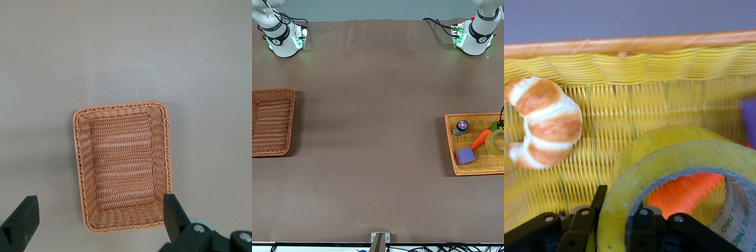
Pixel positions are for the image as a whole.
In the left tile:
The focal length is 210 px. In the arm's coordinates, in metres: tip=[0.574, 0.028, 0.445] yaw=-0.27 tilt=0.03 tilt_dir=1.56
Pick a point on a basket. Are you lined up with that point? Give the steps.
Basket: at (122, 165)
Spot straight below the gripper: (111, 129)
Offset right in the image ≈ 0.031 m
Offset up in the image ≈ -0.100 m
Image right, in the arm's axes = (cos(yaw), sin(yaw)) = (cos(-0.27), sin(-0.27)) = (0.964, -0.267)
Image up, in the arm's axes = (-sin(yaw), cos(yaw)) = (0.267, 0.964)
Move = offset right · image right + offset up · image up = 0.031 · (0.964, -0.267) + (-0.100) · (0.267, 0.964) = (0.003, -0.105) m
Goal = tip + move = (0.574, 0.028) + (0.003, -0.105) = (0.577, -0.077) m
Length of the move = √(0.003² + (-0.105)²) = 0.105 m
Lined up (within 0.02 m)? 0.105 ≥ 0.02, so no
